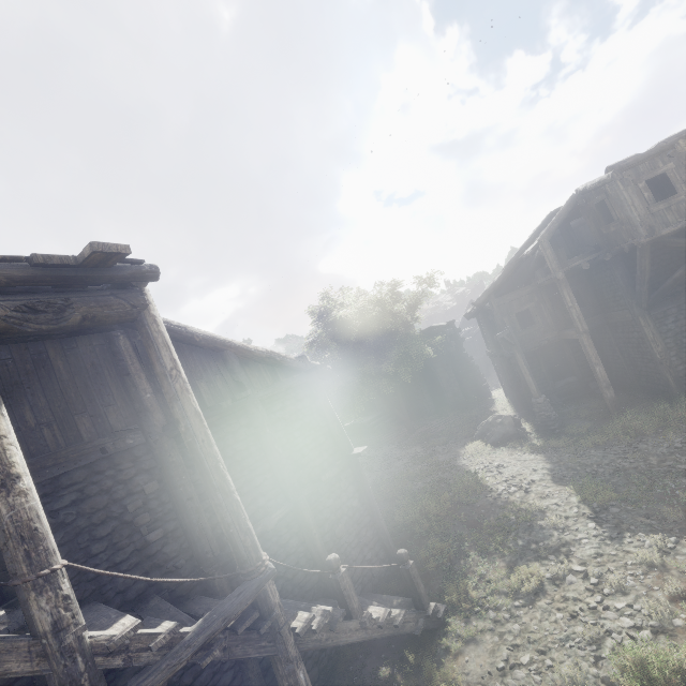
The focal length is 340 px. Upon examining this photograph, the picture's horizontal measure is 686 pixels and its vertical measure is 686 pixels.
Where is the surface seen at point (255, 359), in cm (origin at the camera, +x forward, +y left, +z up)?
(968, 247, -47)

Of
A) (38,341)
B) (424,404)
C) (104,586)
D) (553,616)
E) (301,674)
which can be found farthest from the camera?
(424,404)

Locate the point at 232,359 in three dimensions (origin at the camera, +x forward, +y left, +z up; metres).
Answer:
(9.05, 2.93, -0.44)

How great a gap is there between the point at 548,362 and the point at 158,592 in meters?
23.1

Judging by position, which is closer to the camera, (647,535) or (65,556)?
(65,556)

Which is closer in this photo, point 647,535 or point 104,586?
point 104,586

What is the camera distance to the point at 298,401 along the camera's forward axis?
33.7ft

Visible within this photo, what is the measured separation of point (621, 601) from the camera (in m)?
6.81

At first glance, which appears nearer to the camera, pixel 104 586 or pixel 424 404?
pixel 104 586

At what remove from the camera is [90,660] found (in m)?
3.87

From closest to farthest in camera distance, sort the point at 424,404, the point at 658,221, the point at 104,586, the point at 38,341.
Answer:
the point at 104,586 → the point at 38,341 → the point at 658,221 → the point at 424,404

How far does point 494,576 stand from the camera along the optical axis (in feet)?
28.7

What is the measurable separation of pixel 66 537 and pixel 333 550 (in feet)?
19.7

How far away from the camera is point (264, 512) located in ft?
26.9

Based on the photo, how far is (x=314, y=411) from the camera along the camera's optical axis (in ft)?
34.7

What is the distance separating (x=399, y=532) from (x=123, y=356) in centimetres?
995

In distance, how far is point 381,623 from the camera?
6656 millimetres

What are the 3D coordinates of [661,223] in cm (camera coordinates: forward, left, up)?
(1255, -1166, 437)

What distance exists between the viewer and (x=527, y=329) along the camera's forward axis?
17922 millimetres

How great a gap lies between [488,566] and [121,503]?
895 cm

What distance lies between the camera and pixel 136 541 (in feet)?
20.8

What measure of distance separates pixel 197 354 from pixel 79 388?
2.53 meters

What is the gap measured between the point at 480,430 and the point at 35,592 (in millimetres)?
16853
